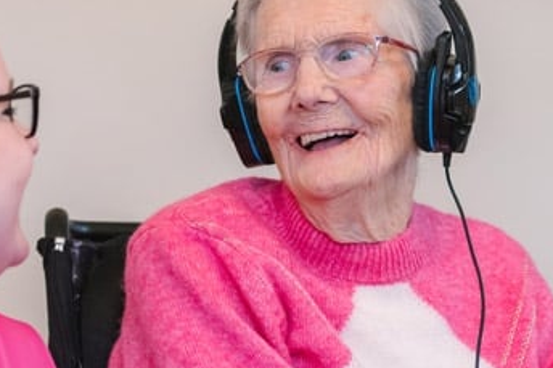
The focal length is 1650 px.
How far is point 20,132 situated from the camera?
5.13 feet

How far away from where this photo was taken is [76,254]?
212cm

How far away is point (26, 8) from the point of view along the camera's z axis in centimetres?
278

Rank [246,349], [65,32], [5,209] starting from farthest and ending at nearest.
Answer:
[65,32] → [246,349] → [5,209]

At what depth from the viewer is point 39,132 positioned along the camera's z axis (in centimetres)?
277

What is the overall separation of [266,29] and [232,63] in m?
0.06

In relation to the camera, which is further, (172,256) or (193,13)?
(193,13)

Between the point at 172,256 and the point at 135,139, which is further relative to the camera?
the point at 135,139

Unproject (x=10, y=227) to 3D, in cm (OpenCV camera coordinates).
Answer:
(-25, 4, 153)

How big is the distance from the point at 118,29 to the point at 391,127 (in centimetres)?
92

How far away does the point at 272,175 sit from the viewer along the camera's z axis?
9.29ft

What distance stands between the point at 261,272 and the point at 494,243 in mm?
375

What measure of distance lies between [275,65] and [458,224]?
334 millimetres

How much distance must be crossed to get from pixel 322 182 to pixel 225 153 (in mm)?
883

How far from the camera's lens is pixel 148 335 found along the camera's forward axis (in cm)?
188

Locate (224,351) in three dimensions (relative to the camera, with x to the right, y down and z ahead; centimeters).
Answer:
(-6, 19, 184)

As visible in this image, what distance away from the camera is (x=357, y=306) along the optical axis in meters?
1.96

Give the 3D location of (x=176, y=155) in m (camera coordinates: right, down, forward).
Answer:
(-0.17, -0.05, 2.81)

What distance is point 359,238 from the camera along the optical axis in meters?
2.01

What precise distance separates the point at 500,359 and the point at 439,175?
891 millimetres

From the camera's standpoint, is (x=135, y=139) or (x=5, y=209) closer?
(x=5, y=209)

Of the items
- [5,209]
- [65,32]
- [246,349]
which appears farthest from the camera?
[65,32]

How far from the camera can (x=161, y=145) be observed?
2.81 meters
